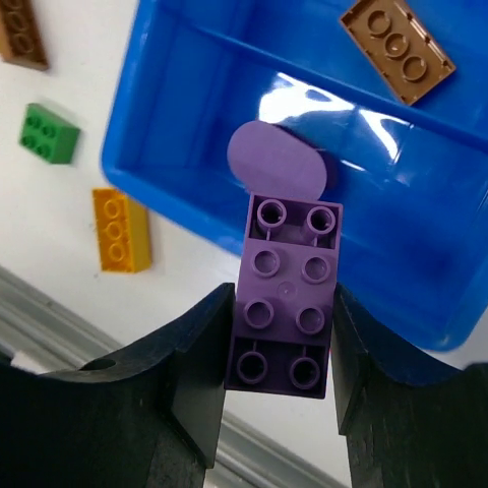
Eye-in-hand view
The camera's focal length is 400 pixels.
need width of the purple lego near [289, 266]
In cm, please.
3.0 cm
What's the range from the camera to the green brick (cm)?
29.5 cm
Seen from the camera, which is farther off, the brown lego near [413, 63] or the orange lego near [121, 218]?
the orange lego
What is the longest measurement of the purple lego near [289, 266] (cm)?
6.1 cm
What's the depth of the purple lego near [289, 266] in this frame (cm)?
12.7 cm
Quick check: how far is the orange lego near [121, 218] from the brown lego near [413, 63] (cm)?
22.1 cm
